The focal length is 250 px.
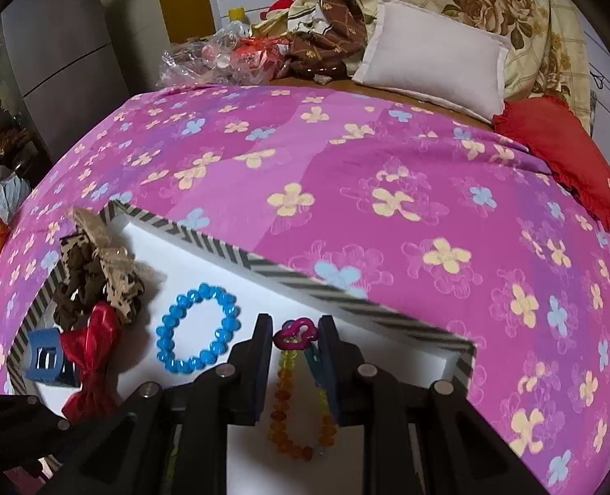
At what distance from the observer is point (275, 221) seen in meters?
0.220

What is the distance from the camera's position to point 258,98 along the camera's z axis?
0.430 metres

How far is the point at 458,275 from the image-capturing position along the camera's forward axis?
176 mm

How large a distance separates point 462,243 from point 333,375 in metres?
0.182

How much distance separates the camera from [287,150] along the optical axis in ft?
0.877

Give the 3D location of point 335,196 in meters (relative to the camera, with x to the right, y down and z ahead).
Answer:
(0.029, -0.048, 0.235)

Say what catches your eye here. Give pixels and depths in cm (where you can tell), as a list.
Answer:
- blue bead bracelet (197, 334)
- pink charm (288, 343): 12.2 cm
- grey cabinet (55, 50)
- red cushion (563, 153)
- white pillow (435, 54)
- pink flowered bedspread (385, 173): 25.1 cm

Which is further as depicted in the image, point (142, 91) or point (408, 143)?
point (142, 91)

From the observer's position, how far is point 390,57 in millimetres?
495

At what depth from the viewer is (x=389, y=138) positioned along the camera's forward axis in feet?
0.911

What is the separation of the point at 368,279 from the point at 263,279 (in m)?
0.076

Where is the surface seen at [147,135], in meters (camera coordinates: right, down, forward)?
(-0.306, -0.226, 0.391)

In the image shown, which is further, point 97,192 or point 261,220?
point 97,192

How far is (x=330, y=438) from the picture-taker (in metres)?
0.113

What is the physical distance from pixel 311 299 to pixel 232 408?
0.096m

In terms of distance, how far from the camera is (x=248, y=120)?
1.186 feet

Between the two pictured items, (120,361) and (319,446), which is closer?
(319,446)

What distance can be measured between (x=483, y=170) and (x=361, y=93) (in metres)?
0.399
